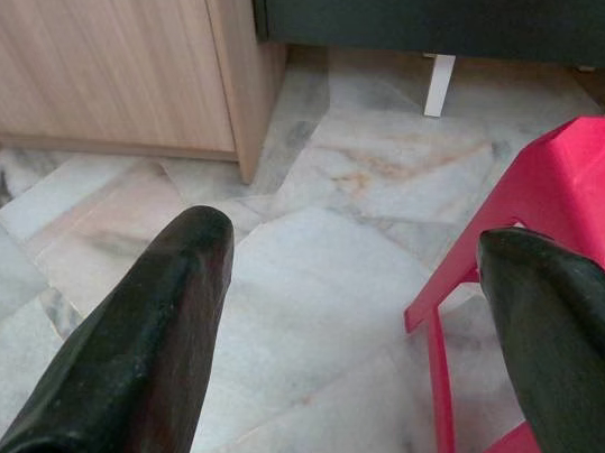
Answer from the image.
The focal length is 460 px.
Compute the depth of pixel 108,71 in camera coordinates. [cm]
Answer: Estimated at 74.1 centimeters.
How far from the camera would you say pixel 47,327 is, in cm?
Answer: 75.5 centimeters, roughly.
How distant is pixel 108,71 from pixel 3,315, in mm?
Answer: About 437 millimeters, straight-line.
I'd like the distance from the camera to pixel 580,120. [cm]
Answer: 36.1 centimeters from the camera.
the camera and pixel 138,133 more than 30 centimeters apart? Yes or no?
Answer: Yes
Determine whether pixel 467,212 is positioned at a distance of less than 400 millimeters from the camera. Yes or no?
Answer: No
